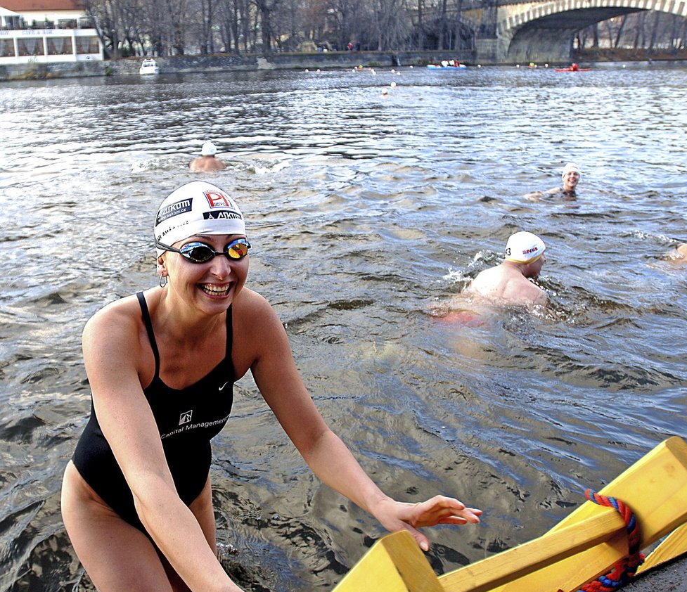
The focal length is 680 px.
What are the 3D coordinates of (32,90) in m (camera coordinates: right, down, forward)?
(-22.93, -15.17, 50.04)

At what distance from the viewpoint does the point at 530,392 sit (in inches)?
232

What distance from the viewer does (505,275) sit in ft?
24.6

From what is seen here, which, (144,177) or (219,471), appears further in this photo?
(144,177)

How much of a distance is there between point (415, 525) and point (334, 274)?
21.4 feet

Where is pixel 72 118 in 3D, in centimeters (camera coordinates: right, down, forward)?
(-1147, -752, 2875)

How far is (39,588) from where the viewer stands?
12.2ft

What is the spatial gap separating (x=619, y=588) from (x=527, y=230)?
900 centimetres

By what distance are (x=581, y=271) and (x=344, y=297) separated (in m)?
3.31

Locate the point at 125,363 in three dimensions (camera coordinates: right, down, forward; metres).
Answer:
(-0.84, 0.26, 2.61)

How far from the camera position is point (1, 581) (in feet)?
12.3

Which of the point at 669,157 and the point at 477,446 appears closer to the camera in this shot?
the point at 477,446

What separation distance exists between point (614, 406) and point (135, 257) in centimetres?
662

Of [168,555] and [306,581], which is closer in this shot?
[168,555]

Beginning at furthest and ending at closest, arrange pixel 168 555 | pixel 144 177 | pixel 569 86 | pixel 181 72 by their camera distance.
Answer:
1. pixel 181 72
2. pixel 569 86
3. pixel 144 177
4. pixel 168 555

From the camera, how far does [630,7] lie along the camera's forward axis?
7167 cm

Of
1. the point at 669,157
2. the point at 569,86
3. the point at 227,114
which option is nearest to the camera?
the point at 669,157

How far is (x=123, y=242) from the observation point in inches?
407

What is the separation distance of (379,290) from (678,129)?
1943 cm

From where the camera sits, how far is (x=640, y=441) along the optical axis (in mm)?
5100

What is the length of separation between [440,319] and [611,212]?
21.1 feet

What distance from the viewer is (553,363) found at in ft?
21.0

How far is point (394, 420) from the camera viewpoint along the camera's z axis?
551 cm
